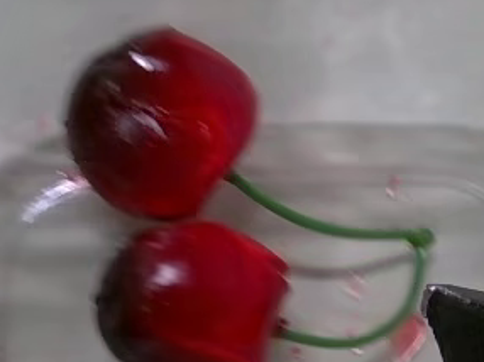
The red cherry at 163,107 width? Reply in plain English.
Around 3.0 centimetres, I'd say.
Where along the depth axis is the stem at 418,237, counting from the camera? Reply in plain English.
Maybe 11.8 centimetres.
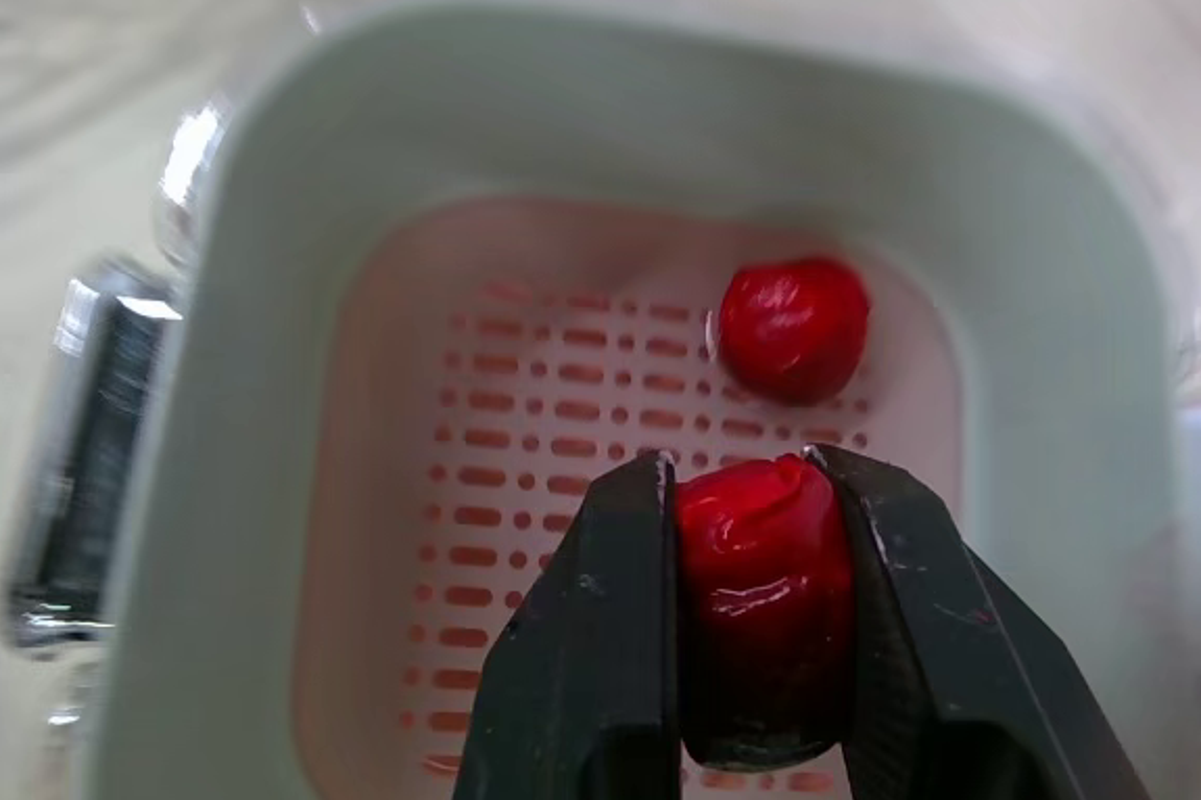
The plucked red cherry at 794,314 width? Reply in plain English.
Around 3.1 centimetres, I'd say.
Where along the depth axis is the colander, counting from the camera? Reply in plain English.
Maybe 18.4 centimetres.
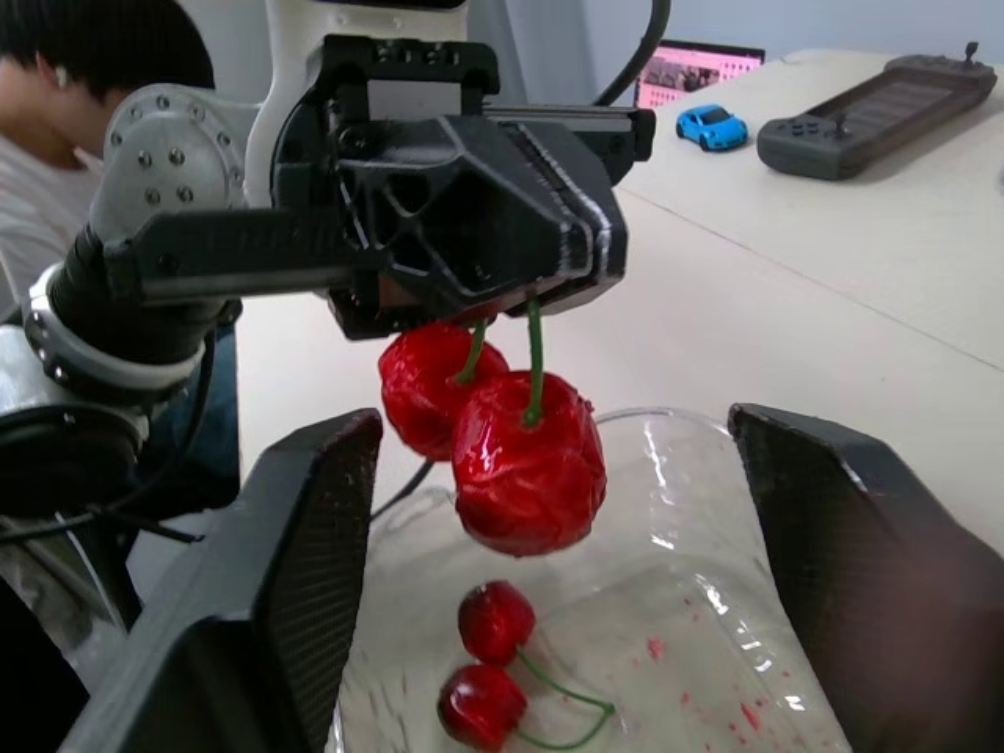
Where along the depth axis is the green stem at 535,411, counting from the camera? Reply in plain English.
Maybe 10.4 centimetres.
